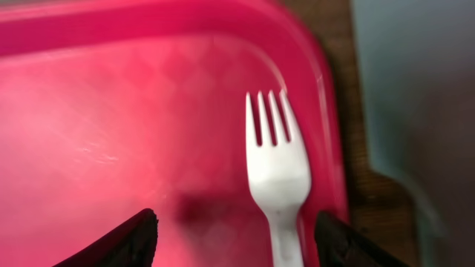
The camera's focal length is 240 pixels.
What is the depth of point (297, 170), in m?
0.101
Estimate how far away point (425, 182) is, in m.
0.112
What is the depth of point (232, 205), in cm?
10.9
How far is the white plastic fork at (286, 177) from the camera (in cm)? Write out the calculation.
Actual size ≈ 2.6 cm
Endpoints: (249, 181), (310, 176)
Apparent size = √((310 - 249)² + (181 - 176)²) = 61 px
Depth = focal length × actual size / apparent size = 240 × 2.6 / 61 = 10.2 cm
